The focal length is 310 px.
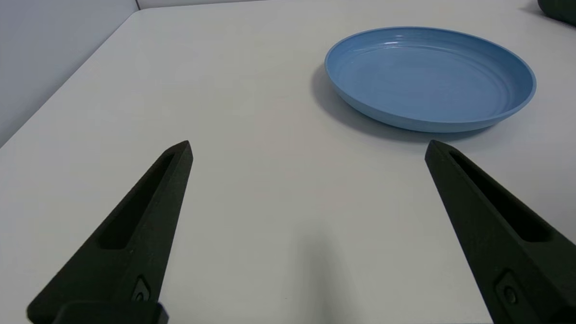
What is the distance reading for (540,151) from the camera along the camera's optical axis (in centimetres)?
25.2

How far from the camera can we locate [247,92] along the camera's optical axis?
347 millimetres

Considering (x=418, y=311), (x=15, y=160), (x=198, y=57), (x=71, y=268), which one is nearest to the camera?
(x=71, y=268)

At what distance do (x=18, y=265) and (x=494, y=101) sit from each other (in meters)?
0.41

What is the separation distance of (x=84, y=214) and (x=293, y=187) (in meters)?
0.16

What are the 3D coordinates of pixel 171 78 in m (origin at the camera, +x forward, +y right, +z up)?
(0.385, -0.144, 0.104)

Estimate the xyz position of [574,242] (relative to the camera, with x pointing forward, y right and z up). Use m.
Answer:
(0.191, 0.179, -0.050)

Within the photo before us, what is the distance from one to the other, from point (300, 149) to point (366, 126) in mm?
68

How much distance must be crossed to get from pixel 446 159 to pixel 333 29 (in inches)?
16.40

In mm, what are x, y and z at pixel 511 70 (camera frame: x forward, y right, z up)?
(312, 228, 93)

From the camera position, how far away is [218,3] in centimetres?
59.9

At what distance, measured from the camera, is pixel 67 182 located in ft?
0.85

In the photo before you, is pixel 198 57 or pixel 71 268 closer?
pixel 71 268

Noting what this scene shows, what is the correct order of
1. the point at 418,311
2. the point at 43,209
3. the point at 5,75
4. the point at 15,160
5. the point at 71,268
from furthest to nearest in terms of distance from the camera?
the point at 5,75, the point at 15,160, the point at 43,209, the point at 418,311, the point at 71,268

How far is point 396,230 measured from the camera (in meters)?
0.20

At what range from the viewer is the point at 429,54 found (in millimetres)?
369

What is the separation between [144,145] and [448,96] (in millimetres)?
299

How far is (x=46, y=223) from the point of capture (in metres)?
0.23

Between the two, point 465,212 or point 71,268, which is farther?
point 465,212

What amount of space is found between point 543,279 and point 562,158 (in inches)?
9.65

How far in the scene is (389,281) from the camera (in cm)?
17.9

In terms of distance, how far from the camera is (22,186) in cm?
25.8

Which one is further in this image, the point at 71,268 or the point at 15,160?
the point at 15,160
